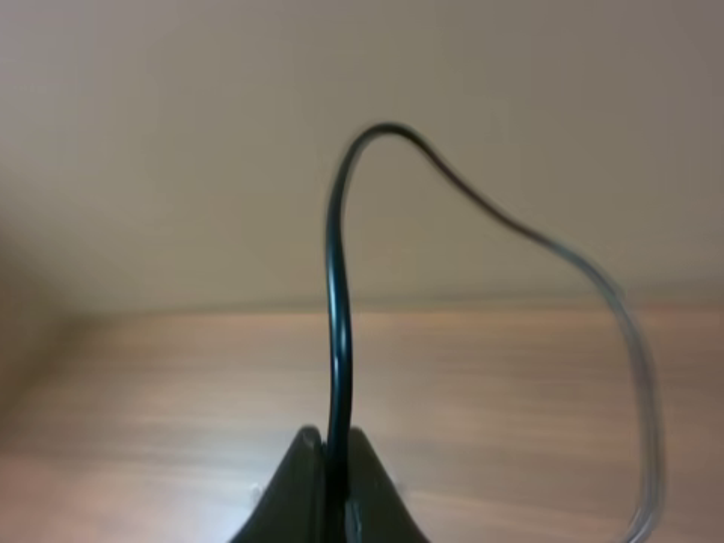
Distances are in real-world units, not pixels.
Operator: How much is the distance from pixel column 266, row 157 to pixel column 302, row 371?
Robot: 26.7 centimeters
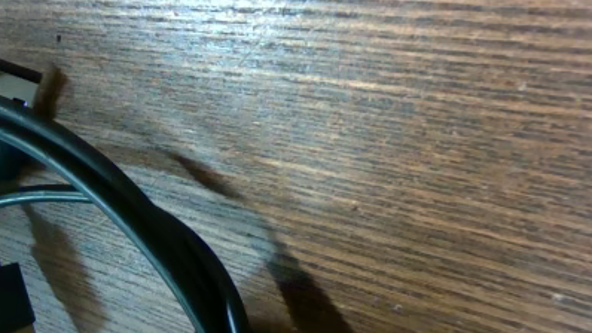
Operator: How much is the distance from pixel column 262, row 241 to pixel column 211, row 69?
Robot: 3.2 centimeters
